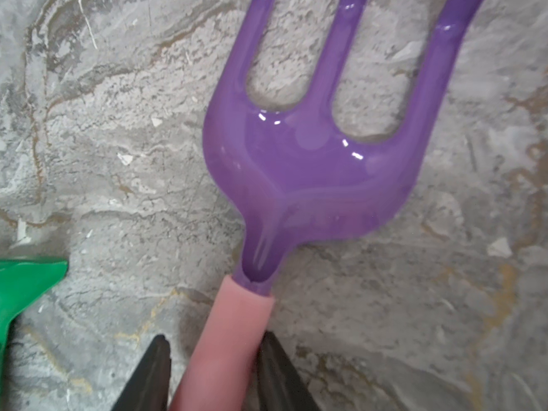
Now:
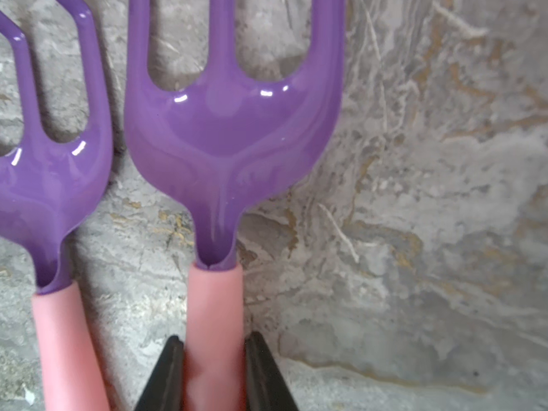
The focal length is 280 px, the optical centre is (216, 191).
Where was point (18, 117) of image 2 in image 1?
[141, 213]
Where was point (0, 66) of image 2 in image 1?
[129, 157]
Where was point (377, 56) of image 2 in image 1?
out of view
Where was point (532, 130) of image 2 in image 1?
out of view
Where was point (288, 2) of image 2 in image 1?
[471, 145]
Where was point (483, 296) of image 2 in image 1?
out of view
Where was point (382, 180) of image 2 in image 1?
out of view
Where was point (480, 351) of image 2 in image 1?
out of view
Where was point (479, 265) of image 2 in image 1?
out of view
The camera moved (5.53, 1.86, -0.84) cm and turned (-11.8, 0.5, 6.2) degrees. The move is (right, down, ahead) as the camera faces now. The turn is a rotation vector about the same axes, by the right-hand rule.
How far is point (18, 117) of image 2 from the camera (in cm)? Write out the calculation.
Match in image 1: (141, 213)
Lens distortion: small
Corrected for the turn = (141, 213) rotated by (11.8, -0.5, -6.2) degrees = (138, 163)
Disparity in x = 138 - 18 = 120 px
Pixels from centre = 138 - 216 = -78 px
Depth = (focal length * move right - pixels from centre * move ahead) / disparity = (280 * 5.53 - (-78) * (-0.84)) / 120 = (1548.4 - 65.52) / 120 = 1482.88 / 120 = 12.4 cm
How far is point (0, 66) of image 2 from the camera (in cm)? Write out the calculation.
Match in image 1: (129, 157)
Lens distortion: small, but non-square pixels can throw off triangulation
Depth by eye ≈ 12.3 cm
